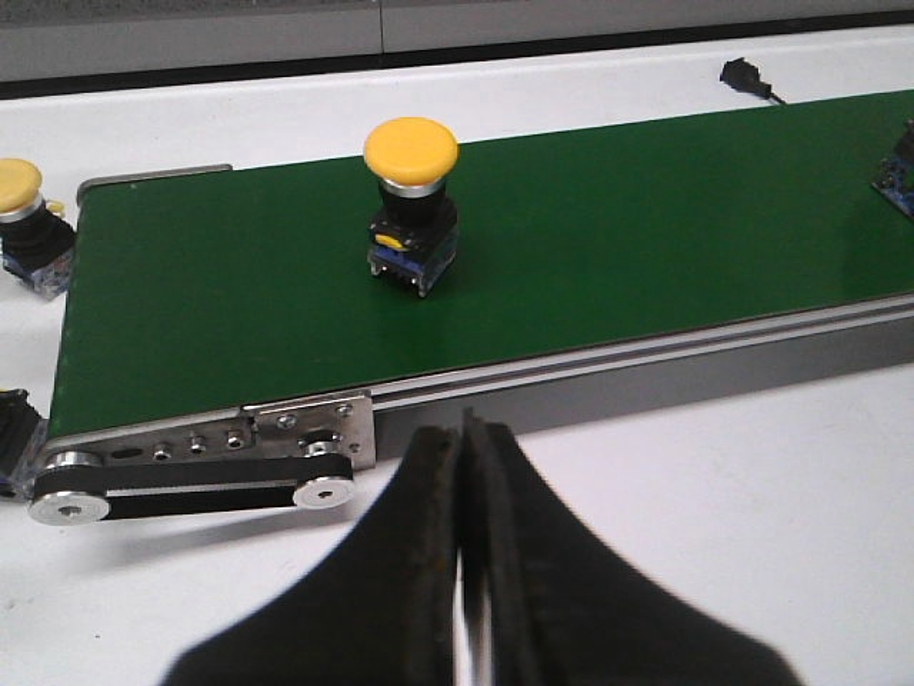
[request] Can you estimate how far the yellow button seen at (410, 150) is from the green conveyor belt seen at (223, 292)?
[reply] 122 mm
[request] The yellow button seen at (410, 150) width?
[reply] 36 mm
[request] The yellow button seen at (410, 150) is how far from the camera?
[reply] 270 mm
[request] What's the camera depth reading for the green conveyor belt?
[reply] 330 mm
